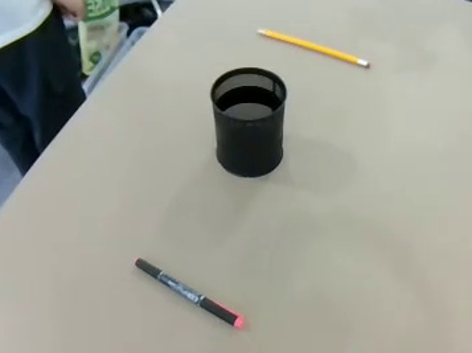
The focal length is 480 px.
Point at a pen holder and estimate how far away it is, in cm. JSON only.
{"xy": [247, 97], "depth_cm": 54.0}
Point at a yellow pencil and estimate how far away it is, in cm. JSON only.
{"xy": [265, 32], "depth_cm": 68.5}
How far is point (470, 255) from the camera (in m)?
0.491
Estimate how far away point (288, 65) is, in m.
0.652
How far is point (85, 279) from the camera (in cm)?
51.8
